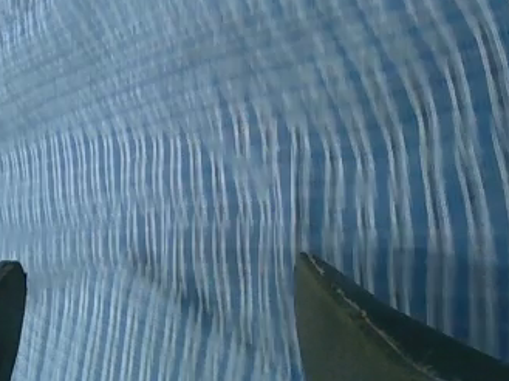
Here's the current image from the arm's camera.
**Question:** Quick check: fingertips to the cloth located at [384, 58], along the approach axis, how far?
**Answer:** 47 mm

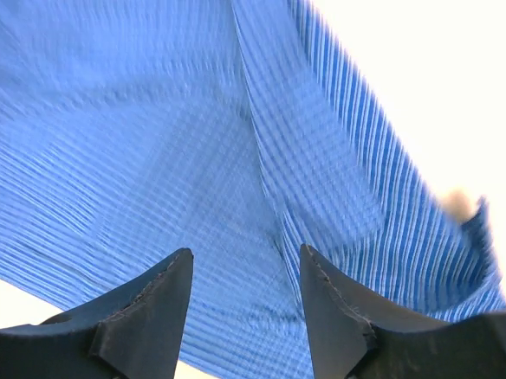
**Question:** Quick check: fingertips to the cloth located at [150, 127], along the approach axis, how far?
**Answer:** 151 mm

